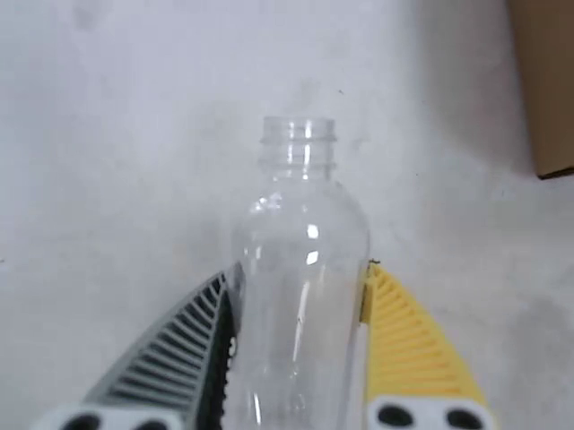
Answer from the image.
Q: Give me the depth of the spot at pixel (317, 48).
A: The depth is 15.6 centimetres.
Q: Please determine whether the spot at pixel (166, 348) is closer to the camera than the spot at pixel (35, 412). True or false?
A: True
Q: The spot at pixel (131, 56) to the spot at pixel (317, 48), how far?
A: I get 7.5 centimetres.
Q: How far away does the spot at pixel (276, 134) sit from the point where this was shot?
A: It's 15.4 centimetres away.
